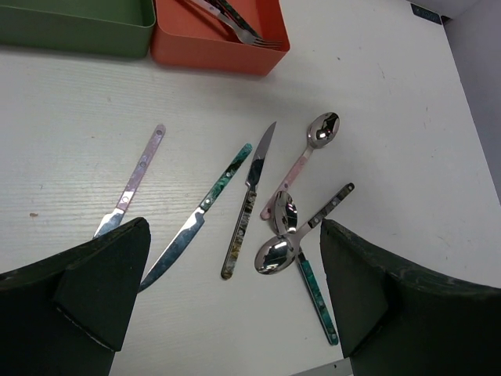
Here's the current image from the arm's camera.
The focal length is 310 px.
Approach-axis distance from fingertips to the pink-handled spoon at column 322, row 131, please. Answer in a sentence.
Depth-wise, along the approach, the pink-handled spoon at column 322, row 131 lies in front of the fingers by 0.284 m.
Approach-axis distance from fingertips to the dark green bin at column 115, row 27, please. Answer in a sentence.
Depth-wise, along the approach, the dark green bin at column 115, row 27 lies in front of the fingers by 0.266 m.
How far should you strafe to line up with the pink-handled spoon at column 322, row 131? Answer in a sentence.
For the fingers to line up with the pink-handled spoon at column 322, row 131, the hand should shift 0.122 m to the right.
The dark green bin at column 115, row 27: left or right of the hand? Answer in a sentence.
Measured against the claw, the dark green bin at column 115, row 27 lies left.
